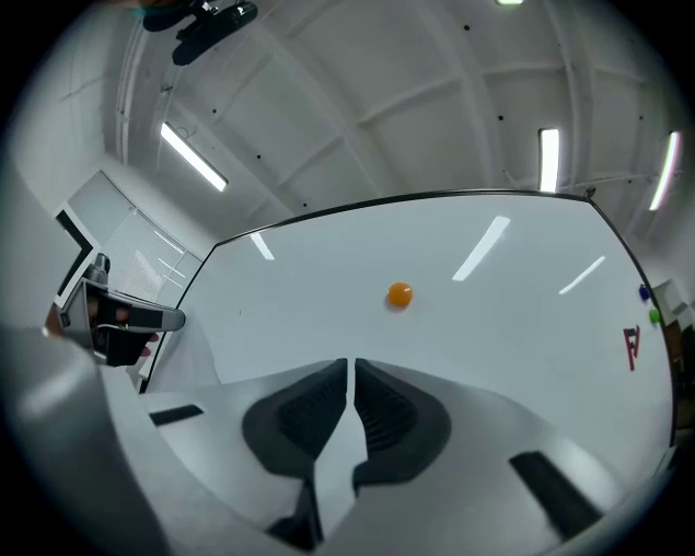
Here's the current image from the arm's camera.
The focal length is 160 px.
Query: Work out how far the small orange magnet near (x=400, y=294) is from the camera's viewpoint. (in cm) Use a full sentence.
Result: In camera coordinates, the small orange magnet near (x=400, y=294) has a depth of 18.6 cm.
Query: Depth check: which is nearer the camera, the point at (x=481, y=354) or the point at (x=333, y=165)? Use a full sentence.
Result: Between the point at (x=481, y=354) and the point at (x=333, y=165), the lens is nearest to the point at (x=481, y=354).
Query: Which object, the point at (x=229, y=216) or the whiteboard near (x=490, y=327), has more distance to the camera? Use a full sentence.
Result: Between the point at (x=229, y=216) and the whiteboard near (x=490, y=327), the object deeper in the scene is the point at (x=229, y=216).
